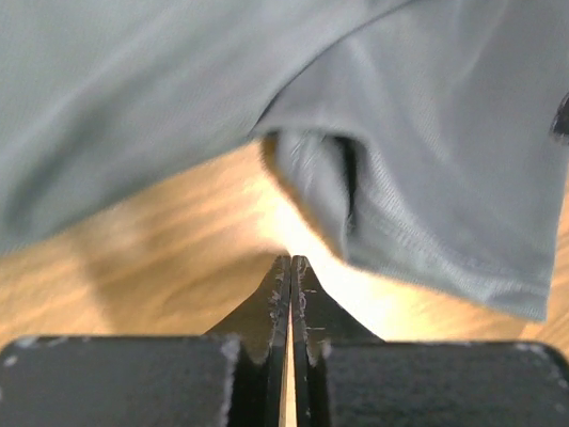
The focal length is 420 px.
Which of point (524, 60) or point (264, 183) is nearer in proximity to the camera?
point (264, 183)

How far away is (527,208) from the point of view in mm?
177

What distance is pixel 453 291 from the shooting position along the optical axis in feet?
0.533

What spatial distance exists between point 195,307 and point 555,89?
0.178 m

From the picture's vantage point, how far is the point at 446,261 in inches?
6.21

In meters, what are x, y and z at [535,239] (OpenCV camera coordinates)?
(0.109, 0.011, 0.178)

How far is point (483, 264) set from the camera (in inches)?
6.53

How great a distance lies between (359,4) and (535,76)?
8.6 centimetres

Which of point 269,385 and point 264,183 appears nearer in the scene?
point 269,385

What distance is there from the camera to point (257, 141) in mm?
152

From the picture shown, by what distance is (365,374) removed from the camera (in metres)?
0.032

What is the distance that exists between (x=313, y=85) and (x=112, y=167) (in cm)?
7.5

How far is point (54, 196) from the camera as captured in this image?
13.3 cm

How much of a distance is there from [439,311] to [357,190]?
6.6cm

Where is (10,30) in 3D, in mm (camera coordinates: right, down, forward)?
(-86, -57, 131)

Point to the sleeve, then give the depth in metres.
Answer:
(452, 172), 0.168 metres

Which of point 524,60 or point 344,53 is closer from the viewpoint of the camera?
point 344,53

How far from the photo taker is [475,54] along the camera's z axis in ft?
0.562

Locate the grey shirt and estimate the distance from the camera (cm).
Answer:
(163,65), 14.1 cm
